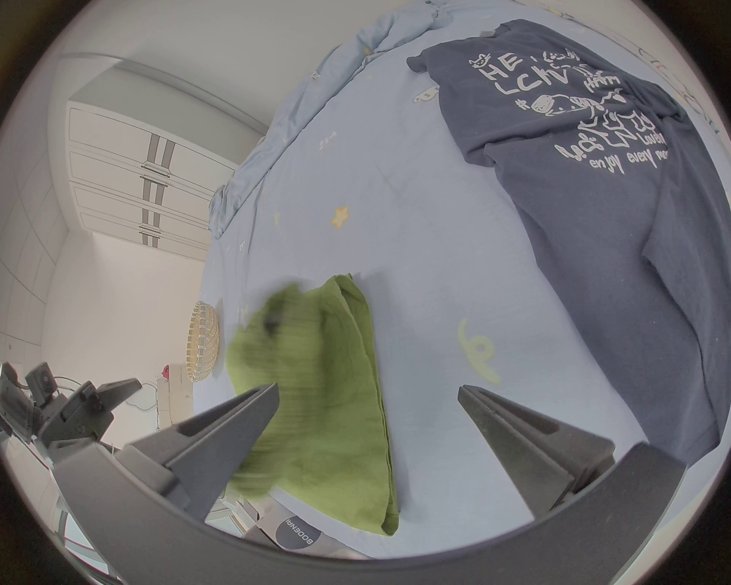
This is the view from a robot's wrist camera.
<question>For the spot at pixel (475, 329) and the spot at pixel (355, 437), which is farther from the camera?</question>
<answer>The spot at pixel (355, 437)</answer>
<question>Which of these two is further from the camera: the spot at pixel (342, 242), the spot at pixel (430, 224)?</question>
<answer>The spot at pixel (342, 242)</answer>
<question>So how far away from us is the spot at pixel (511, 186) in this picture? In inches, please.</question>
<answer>4.7 in</answer>
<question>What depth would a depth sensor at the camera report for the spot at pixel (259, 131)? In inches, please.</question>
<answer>46.7 in</answer>
